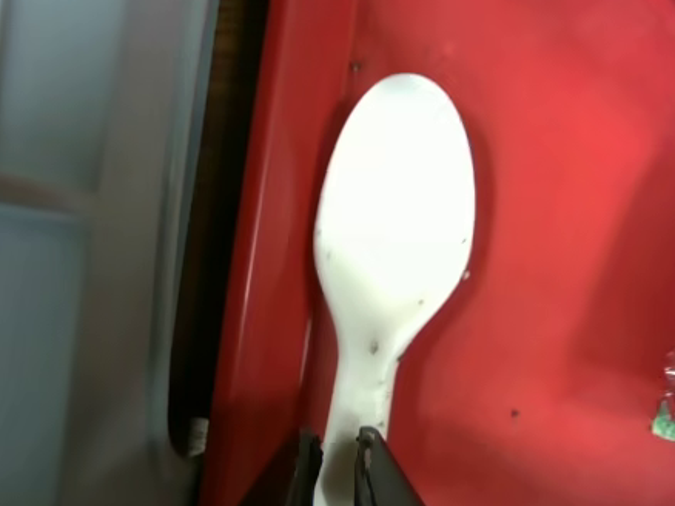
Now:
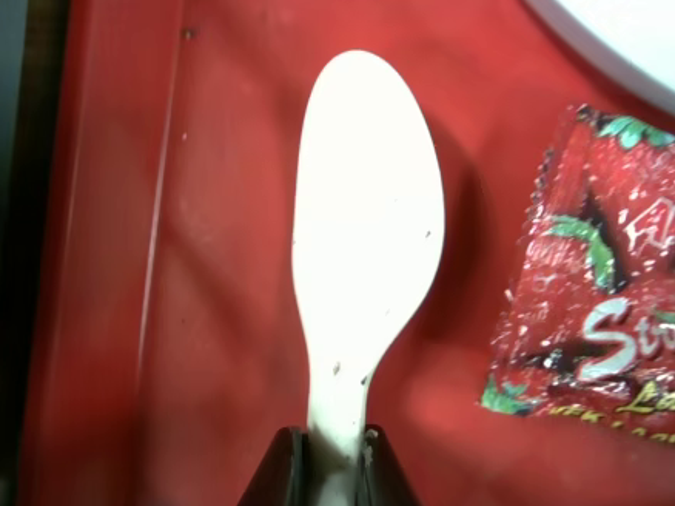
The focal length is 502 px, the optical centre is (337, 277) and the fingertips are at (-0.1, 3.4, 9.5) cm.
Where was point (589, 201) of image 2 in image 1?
out of view
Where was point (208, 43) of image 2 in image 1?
[373, 74]
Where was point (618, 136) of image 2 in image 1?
out of view
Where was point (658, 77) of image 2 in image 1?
out of view
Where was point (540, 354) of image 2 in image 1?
out of view
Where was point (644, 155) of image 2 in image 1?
out of view
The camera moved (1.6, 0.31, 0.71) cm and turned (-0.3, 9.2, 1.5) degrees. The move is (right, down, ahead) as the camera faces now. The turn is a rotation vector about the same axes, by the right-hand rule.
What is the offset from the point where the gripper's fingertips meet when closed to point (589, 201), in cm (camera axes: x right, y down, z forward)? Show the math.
Match in image 1: out of view, so can't triangulate
Depth ≈ 8.7 cm
Right of the camera = (x − centre x) × depth / focal length = (589 − 337) × 8.7 / 502 = 4.4 cm
Down from the camera = (y − centre y) × depth / focal length = (201 − 277) × 8.7 / 502 = -1.3 cm
Offset = (right, down, depth) − fingertips = (4.4, -1.3, 8.7) − (-0.1, 3.4, 9.5) = (4.5, -4.7, -0.8) cm
Between the fingers? no
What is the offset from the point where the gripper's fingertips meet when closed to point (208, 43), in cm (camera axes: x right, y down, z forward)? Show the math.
Match in image 1: (373, 74)
Lens distortion: small
Corrected for the turn = (373, 74) rotated by (0.3, -9.2, -1.5) degrees = (287, 71)
Disparity in x = 287 − 208 = 79 px
Pixels from centre = 287 − 337 = -50 px
Depth = (focal length × move right − pixels from centre × move ahead) / disparity = (502 × 1.6 − (-50) × 0.71) / 79 = (803.2 − (-35.5)) / 79 = 838.7 / 79 = 10.6 cm
Right of the camera = (x − centre x) × depth / focal length = (208 − 337) × 10.6 / 502 = -2.7 cm
Down from the camera = (y − centre y) × depth / focal length = (43 − 277) × 10.6 / 502 = -4.9 cm
Offset = (right, down, depth) − fingertips = (-2.7, -4.9, 10.6) − (-0.1, 3.4, 9.5) = (-2.6, -8.3, 1.1) cm
Between the fingers? no
